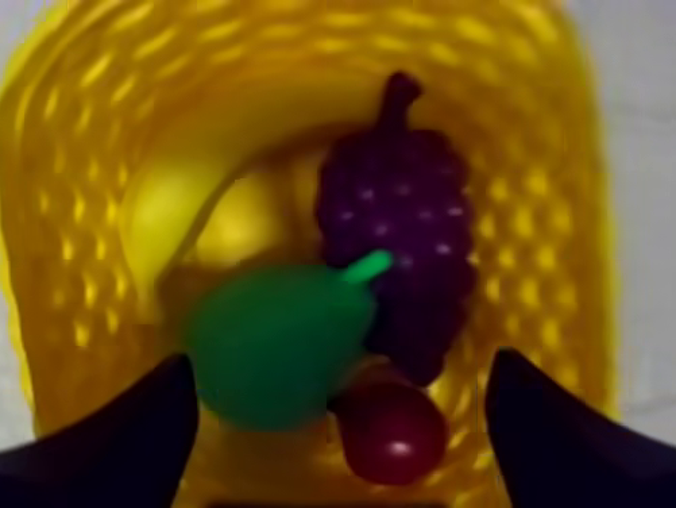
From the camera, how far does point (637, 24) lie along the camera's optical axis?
252 mm

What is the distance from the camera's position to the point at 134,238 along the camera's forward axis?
189mm

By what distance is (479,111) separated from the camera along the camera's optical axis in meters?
0.198

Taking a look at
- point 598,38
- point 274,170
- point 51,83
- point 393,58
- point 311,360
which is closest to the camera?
point 51,83

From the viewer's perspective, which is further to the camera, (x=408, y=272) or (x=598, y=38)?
(x=598, y=38)

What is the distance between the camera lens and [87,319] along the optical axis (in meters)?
0.157

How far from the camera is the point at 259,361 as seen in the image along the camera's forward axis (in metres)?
0.175

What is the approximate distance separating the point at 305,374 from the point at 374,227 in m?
0.058

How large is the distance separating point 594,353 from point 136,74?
18.7cm

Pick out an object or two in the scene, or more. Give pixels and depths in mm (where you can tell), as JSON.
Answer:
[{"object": "yellow basket", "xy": [57, 203], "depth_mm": 148}, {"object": "small red fruit", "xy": [391, 430]}, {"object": "banana", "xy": [185, 203], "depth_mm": 193}, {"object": "green pear", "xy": [278, 343], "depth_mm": 176}]

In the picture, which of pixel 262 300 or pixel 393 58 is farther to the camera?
pixel 393 58

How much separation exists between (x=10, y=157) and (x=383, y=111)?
5.30 inches

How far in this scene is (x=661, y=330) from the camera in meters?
0.261

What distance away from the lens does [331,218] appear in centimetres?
19.8

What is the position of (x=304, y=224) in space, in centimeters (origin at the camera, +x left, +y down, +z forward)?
(1.5, -1.3, 22.9)

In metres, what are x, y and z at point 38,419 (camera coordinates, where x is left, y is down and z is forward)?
(0.082, 0.045, 0.121)

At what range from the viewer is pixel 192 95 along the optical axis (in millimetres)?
191

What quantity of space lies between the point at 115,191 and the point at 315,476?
0.143 metres
